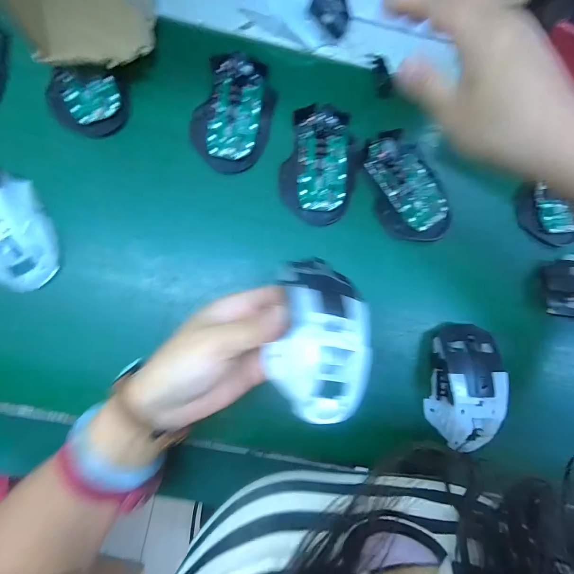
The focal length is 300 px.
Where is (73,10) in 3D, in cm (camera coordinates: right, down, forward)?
(-19.2, -24.9, 27.2)

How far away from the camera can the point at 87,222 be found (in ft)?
0.98

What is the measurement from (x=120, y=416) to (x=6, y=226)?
19.4 centimetres

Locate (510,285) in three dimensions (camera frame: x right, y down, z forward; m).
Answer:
(0.247, -0.002, 0.336)

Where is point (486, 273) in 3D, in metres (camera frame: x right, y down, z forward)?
(0.224, -0.016, 0.340)

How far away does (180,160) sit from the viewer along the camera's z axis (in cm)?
30.4

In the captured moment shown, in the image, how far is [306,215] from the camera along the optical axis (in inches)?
11.80

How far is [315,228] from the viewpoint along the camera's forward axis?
29.9 cm

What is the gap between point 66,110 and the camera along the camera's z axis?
290mm

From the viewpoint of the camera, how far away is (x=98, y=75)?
0.965 ft

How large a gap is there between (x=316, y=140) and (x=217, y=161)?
10.1cm

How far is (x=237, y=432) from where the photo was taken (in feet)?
0.98

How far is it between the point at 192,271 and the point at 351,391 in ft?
0.60

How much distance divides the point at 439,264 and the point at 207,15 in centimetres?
36.0

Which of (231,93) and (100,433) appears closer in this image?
(100,433)

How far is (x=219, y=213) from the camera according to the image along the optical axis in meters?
0.30

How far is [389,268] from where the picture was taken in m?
0.32

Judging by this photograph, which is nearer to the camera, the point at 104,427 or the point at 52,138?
the point at 104,427

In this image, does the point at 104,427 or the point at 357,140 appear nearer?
the point at 104,427

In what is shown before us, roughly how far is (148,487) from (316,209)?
26.9 cm

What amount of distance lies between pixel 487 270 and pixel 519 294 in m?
0.04
